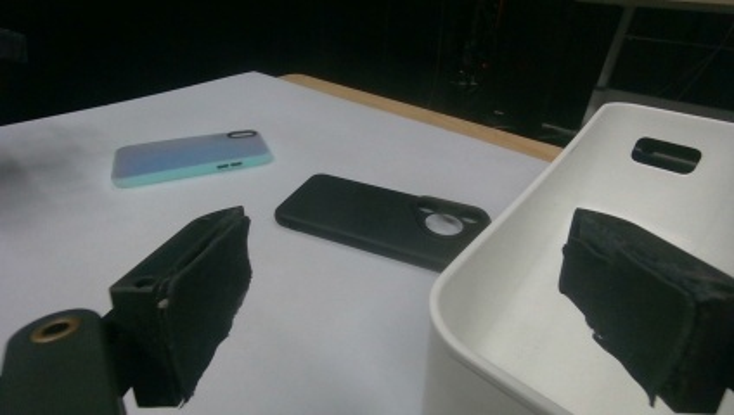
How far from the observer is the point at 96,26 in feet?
3.136

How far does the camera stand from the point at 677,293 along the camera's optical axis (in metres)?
0.063

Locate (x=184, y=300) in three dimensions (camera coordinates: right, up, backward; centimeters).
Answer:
(-3.2, -1.7, -6.7)

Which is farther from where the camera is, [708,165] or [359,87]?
[359,87]

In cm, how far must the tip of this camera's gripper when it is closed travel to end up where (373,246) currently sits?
16.4

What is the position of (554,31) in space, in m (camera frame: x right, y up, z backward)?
(0.753, 0.697, -1.490)

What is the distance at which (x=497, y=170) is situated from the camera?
0.389 metres

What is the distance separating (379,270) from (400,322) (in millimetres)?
46

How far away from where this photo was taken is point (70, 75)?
94.0cm

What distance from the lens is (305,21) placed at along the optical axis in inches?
59.16

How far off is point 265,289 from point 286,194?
117mm

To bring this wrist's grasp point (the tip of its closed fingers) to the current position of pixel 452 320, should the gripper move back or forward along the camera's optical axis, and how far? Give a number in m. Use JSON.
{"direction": "forward", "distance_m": 0.036}

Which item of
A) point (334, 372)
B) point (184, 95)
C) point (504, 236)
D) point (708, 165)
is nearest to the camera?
point (504, 236)

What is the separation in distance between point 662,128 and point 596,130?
51 millimetres

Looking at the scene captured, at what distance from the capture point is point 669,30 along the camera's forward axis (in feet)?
4.486

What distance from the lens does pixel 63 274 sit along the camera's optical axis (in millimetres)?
253

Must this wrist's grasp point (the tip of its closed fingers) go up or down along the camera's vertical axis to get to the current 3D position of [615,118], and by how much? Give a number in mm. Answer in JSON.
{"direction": "up", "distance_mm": 73}

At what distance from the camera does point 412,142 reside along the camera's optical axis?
440mm

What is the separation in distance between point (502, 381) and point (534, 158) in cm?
36.7

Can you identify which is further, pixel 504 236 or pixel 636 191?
pixel 636 191

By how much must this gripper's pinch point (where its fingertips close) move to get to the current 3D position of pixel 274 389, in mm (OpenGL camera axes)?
(-55, -86, -77)

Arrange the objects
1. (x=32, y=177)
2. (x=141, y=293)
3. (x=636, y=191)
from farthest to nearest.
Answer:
(x=32, y=177), (x=636, y=191), (x=141, y=293)

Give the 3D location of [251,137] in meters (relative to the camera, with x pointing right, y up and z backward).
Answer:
(-0.126, 0.077, -0.416)

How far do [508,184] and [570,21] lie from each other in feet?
4.620

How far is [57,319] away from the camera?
0.061 metres
